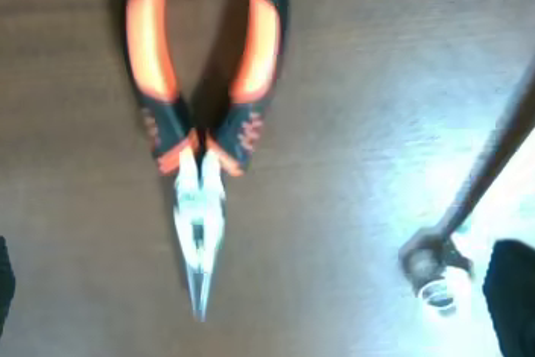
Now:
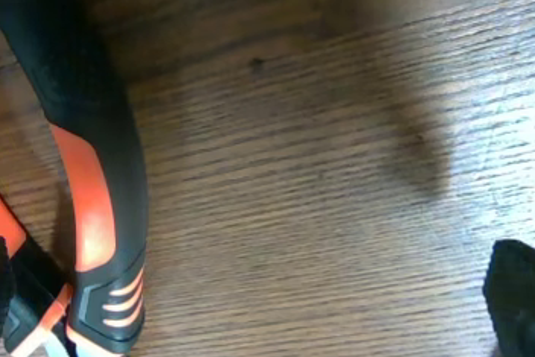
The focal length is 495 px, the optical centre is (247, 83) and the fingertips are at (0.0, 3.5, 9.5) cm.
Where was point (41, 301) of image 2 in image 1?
[187, 125]
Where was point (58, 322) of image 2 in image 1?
[196, 141]
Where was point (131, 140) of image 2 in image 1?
[286, 23]
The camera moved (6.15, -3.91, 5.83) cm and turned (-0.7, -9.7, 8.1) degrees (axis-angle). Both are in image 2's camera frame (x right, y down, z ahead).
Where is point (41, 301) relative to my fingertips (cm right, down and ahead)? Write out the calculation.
Match in image 1: (187, 125)
Lens distortion: small
With the camera's turn undone = (187, 125) rotated by (0.7, 9.7, -8.1) degrees = (277, 121)
Disparity in x = 277 - 41 = 236 px
Pixels from centre = 277 - 247 = 30 px
Depth = (focal length * move right - pixels from centre * move ahead) / disparity = (495 * 6.15 - 30 * 5.83) / 236 = (3044.25 - 174.9) / 236 = 2869.35 / 236 = 12.2 cm
Right of the camera = (x - centre x) * depth / focal length = (41 - 247) * 12.2 / 495 = -5.1 cm
Down from the camera = (y - centre y) * depth / focal length = (301 - 83) * 12.2 / 495 = 5.4 cm
From the fingertips = (right, down, depth) - fingertips = (-5.1, 5.4, 12.2) - (0.0, 3.5, 9.5) = (-5.1, 1.9, 2.7) cm
Between the fingers? no
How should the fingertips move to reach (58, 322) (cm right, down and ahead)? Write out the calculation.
Match in image 1: (196, 141)
Lens distortion: small
With the camera's turn undone = (196, 141) rotated by (0.7, 9.7, -8.1) degrees = (288, 135)
Disparity in x = 288 - 58 = 230 px
Pixels from centre = 288 - 247 = 41 px
Depth = (focal length * move right - pixels from centre * move ahead) / disparity = (495 * 6.15 - 41 * 5.83) / 230 = (3044.25 - 239.03) / 230 = 2805.22 / 230 = 12.2 cm
Right of the camera = (x - centre x) * depth / focal length = (58 - 247) * 12.2 / 495 = -4.7 cm
Down from the camera = (y - centre y) * depth / focal length = (322 - 83) * 12.2 / 495 = 5.9 cm
From the fingertips = (right, down, depth) - fingertips = (-4.7, 5.9, 12.2) - (0.0, 3.5, 9.5) = (-4.7, 2.4, 2.7) cm
Between the fingers? no
